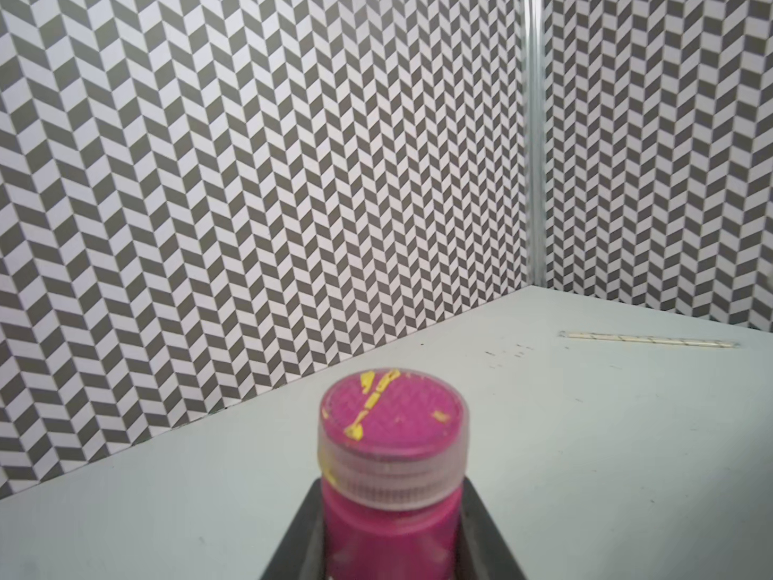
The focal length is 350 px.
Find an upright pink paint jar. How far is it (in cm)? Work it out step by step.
Location: (388, 535)
Edges: (322, 474), (464, 474)
Span in pixels = 464 − 322 = 142 px
Physical span ≈ 2.9 cm
Depth = focal length × physical span / span in pixels = 350 × 2.9 / 142 = 7.1 cm
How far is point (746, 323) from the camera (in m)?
0.556
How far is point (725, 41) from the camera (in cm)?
50.4
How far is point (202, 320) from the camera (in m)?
0.512
